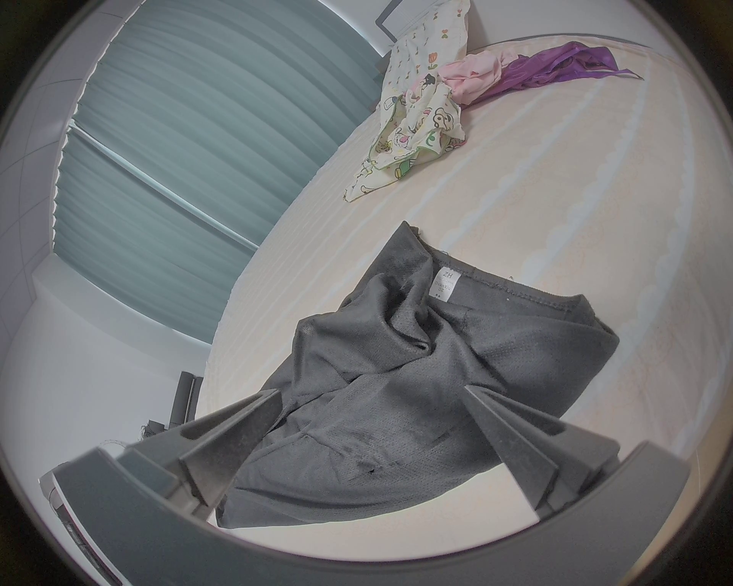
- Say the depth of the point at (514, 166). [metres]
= 0.151
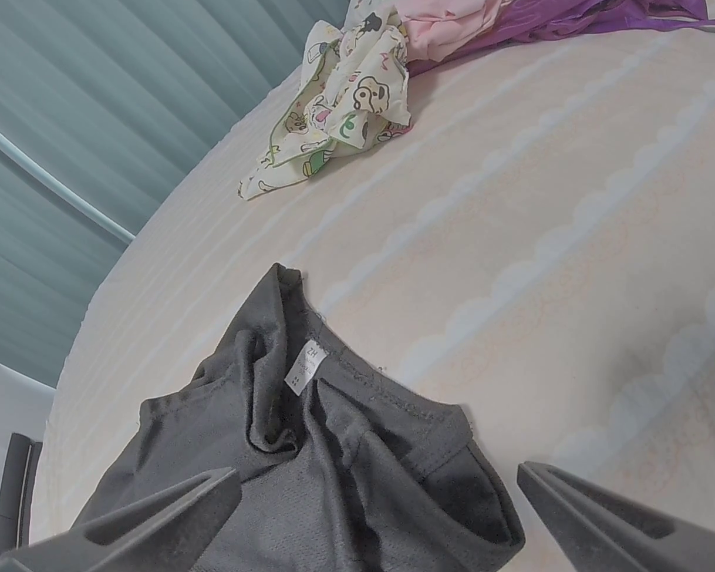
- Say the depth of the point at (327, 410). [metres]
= 0.146
